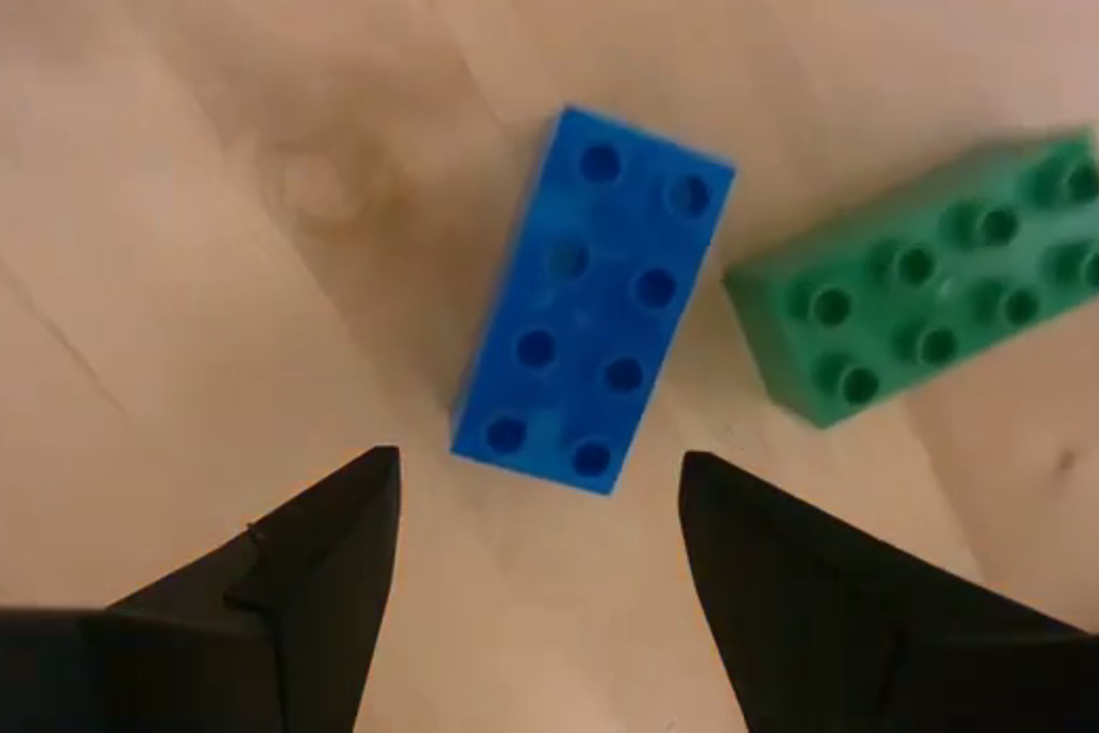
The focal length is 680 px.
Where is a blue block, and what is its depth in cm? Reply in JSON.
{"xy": [595, 297], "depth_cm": 12.1}
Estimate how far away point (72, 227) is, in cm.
13.2
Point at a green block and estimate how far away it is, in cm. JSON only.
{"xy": [927, 274], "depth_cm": 12.7}
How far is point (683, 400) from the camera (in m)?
0.150
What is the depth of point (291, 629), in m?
0.061
